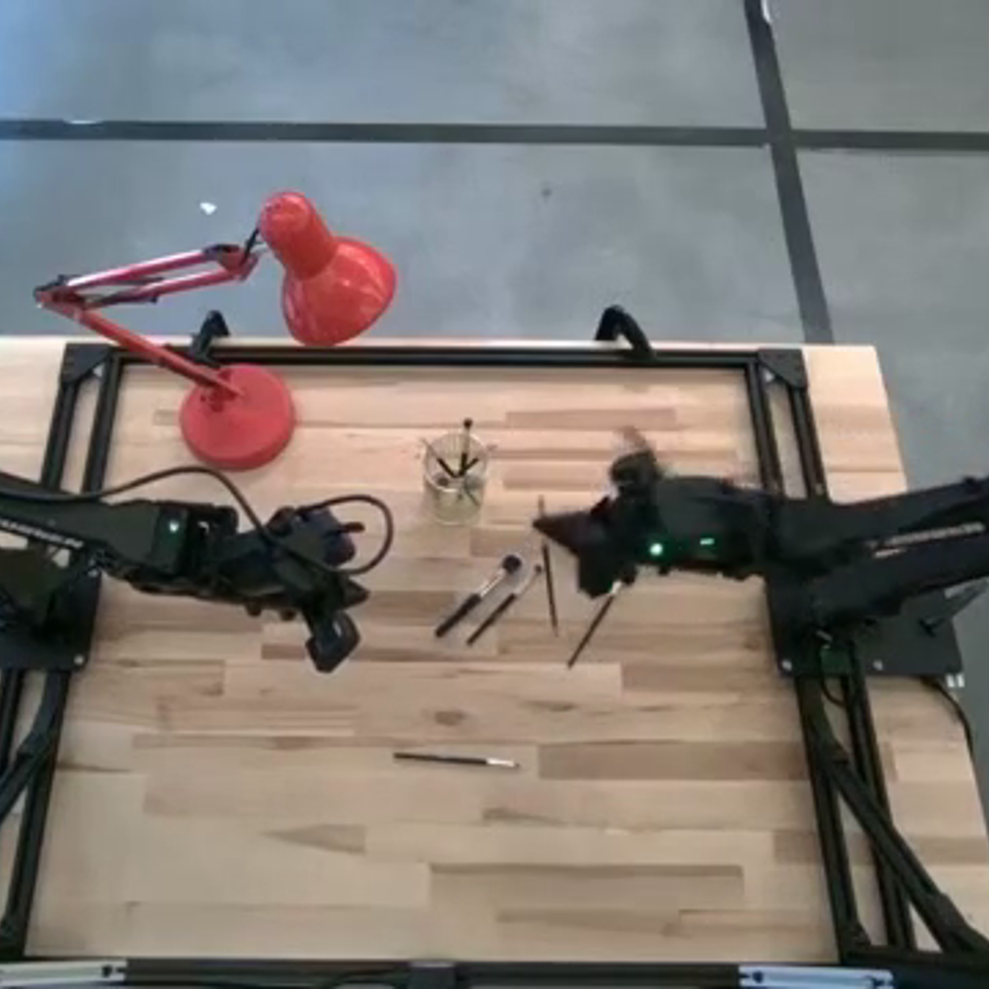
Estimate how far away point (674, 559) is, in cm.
83.8
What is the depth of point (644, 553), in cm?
85.1
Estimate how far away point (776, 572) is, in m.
0.78
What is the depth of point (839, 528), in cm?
76.9
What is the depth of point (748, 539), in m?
0.78
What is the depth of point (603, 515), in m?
0.90
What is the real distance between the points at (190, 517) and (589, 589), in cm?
36.9
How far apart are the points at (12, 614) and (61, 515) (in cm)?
24.8
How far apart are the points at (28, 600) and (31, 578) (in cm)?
2.2
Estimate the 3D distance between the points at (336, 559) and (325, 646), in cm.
8.3
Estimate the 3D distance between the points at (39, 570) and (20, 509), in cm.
23.9
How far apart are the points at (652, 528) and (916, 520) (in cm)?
22.2
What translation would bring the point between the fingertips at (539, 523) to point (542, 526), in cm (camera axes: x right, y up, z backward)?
0.2, -0.3, 0.9
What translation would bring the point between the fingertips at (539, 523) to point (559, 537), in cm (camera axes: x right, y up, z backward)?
1.7, -1.4, 2.1
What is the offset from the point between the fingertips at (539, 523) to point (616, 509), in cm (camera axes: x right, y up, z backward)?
7.4, 1.5, 3.4
